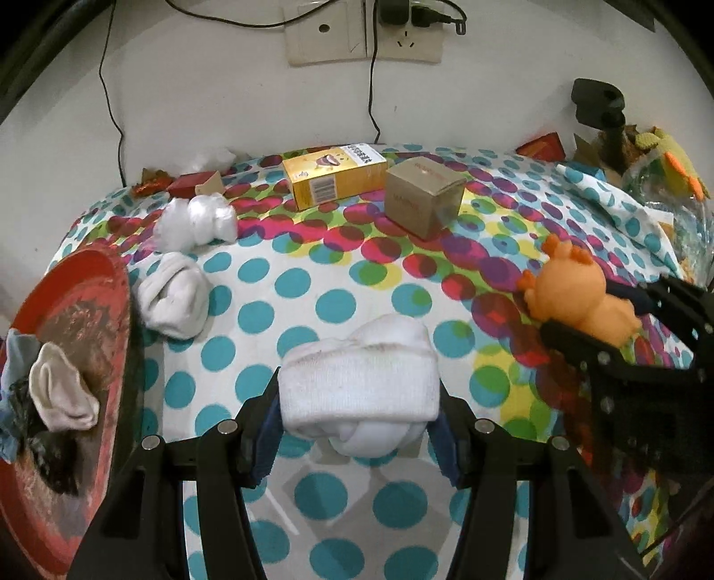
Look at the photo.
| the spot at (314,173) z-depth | 21 cm |
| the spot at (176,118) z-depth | 23 cm |
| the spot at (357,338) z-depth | 9 cm |
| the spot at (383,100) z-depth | 26 cm |
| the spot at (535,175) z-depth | 27 cm |
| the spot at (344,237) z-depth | 20 cm |
